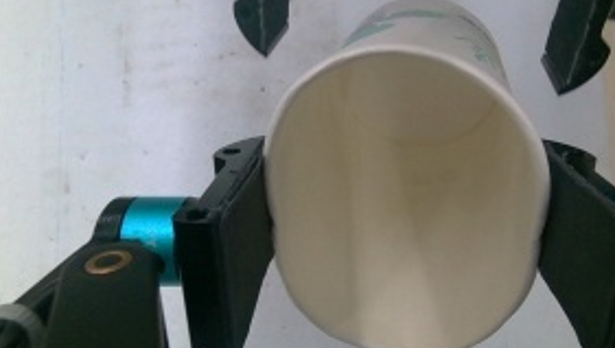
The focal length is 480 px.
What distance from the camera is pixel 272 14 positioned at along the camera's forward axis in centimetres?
12.5

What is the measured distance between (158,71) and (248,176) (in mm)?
206

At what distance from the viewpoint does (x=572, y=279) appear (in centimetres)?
8.2

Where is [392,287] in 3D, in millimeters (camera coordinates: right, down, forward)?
(21, 28, 116)

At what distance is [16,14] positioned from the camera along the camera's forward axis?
0.967ft

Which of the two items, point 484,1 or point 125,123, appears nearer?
point 484,1

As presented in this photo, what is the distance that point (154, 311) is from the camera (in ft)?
0.21

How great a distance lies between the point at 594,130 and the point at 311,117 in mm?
187

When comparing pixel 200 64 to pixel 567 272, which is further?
pixel 200 64

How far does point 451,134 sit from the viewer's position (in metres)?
0.16

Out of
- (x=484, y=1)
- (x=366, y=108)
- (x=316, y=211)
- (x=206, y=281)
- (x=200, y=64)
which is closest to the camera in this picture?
(x=206, y=281)

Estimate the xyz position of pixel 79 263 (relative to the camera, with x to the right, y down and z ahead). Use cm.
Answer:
(-3.4, 1.3, 7.5)

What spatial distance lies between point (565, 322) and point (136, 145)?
246 millimetres

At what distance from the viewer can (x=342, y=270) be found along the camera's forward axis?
0.12 meters

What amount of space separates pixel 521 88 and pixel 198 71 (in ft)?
0.58

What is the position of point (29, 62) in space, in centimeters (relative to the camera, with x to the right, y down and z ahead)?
(-16.0, -6.5, 29.0)

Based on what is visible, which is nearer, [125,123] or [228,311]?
[228,311]

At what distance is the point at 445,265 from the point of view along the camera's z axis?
118 millimetres

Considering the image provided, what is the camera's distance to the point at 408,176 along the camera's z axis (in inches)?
6.13

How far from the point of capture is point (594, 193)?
0.08 meters

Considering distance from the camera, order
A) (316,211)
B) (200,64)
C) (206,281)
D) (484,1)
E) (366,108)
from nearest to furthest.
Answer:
(206,281) → (316,211) → (366,108) → (484,1) → (200,64)

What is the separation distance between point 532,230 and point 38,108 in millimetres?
283

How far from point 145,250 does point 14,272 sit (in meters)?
0.25
